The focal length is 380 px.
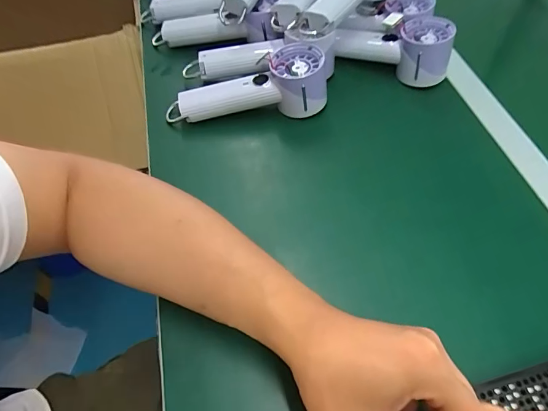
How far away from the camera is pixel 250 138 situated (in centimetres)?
44.9

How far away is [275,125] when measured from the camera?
46.3 centimetres

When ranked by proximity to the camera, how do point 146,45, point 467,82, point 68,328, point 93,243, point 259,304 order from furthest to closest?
point 68,328 → point 146,45 → point 467,82 → point 93,243 → point 259,304

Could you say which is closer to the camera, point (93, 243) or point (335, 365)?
point (335, 365)

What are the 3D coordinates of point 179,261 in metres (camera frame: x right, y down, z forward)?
(-0.068, 0.040, 0.274)

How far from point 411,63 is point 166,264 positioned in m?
0.379

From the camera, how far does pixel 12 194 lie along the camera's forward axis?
0.273m

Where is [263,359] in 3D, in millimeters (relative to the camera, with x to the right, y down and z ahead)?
(-8, 119, 291)

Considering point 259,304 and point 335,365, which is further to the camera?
point 259,304

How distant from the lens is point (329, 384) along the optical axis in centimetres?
21.7

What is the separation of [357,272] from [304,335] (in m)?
0.226

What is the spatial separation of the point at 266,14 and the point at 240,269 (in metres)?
0.362

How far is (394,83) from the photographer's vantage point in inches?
19.35

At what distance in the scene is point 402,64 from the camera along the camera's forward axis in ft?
1.563

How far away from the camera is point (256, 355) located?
29.2 cm

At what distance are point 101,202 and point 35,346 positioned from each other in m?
1.014

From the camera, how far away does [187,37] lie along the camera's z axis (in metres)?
0.546

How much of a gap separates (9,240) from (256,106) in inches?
11.13

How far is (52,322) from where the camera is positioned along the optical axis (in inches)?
42.31

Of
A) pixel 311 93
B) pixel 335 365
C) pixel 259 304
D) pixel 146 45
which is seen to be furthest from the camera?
pixel 146 45

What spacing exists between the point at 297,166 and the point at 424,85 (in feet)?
0.684

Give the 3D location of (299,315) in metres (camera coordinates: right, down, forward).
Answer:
(0.016, 0.071, 0.244)

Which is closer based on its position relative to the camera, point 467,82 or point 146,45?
point 467,82
